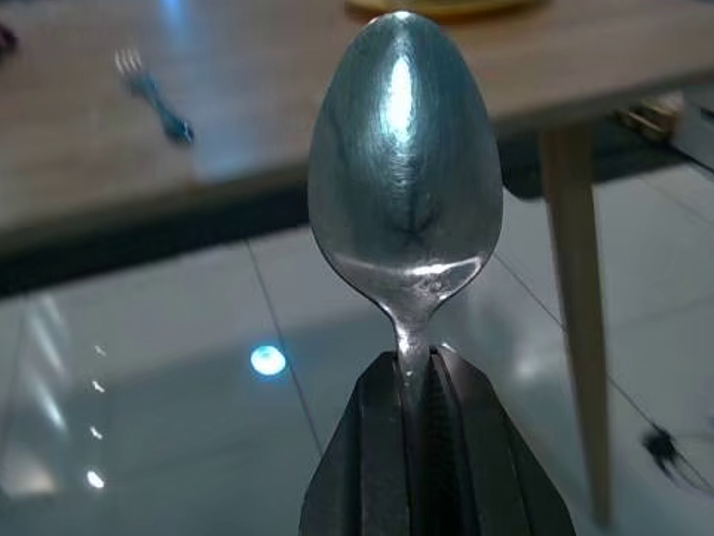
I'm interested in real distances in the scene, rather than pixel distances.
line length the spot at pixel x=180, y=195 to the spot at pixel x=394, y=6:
33.0 cm
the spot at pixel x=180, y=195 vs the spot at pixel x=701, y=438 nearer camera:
the spot at pixel x=180, y=195
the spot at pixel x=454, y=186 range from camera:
12.2 cm
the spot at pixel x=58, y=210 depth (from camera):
32.1 cm
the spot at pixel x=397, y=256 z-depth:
12.2 cm
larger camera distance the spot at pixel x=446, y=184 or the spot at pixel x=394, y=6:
the spot at pixel x=394, y=6
